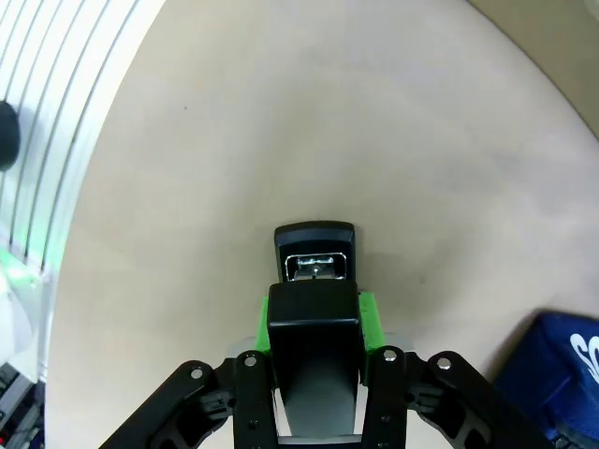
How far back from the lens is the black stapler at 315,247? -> 5.2 inches
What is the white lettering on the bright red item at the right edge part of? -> The item is navy blue, not red.
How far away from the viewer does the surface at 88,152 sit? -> 10.9 inches
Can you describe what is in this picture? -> Your gripper, with black arms and green pads, is holding a black stapler over a pale beige surface, with a navy blue item with white lettering at the lower right and a white ridged surface at the left.
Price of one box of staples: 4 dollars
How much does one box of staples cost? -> 4 dollars
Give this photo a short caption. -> Gripper holding a black stapler
